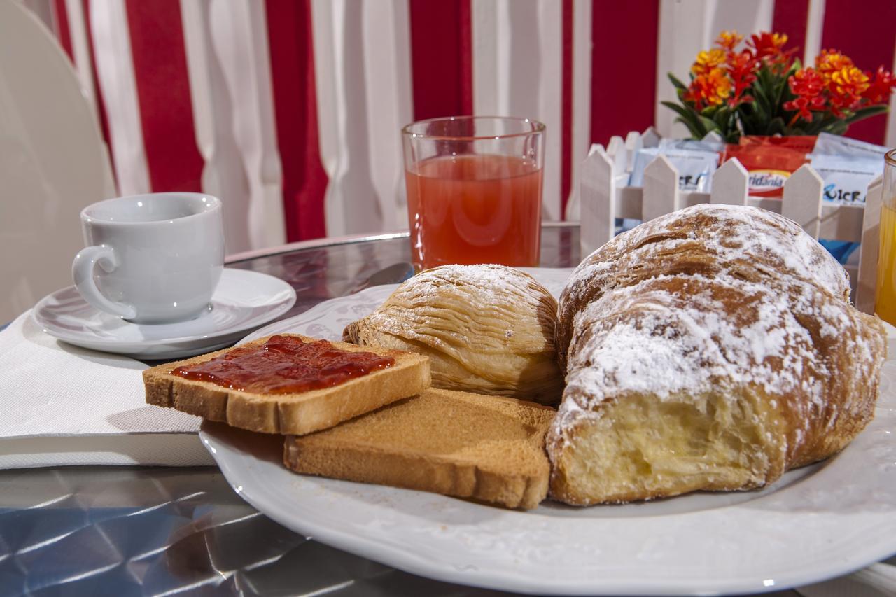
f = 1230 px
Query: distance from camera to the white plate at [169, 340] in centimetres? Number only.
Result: 54.2
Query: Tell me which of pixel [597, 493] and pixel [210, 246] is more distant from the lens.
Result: pixel [210, 246]
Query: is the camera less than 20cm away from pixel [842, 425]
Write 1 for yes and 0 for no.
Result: 0
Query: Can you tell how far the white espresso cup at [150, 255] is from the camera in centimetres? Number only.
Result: 57.7
